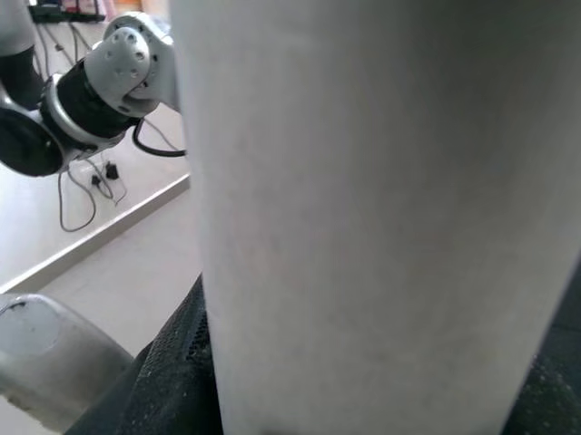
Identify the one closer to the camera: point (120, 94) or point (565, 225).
It looks like point (565, 225) is nearer.

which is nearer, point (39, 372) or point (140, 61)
Point (140, 61) is closest.

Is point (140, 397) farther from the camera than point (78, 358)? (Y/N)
N

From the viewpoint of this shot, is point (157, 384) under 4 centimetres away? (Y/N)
N

